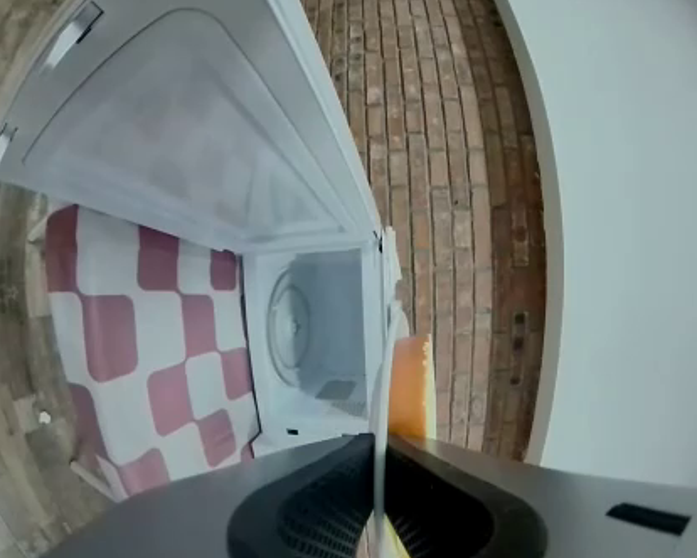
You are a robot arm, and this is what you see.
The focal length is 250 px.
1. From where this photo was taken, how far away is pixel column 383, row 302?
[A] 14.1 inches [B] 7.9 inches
A
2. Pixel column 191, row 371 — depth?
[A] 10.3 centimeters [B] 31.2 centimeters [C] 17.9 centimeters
B
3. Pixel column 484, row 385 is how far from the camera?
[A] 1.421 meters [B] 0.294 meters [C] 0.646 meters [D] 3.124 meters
C
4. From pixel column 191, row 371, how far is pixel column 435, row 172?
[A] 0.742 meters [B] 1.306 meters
A
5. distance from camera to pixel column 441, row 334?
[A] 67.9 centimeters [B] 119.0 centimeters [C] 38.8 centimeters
A
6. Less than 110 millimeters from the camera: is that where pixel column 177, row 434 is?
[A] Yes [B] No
B
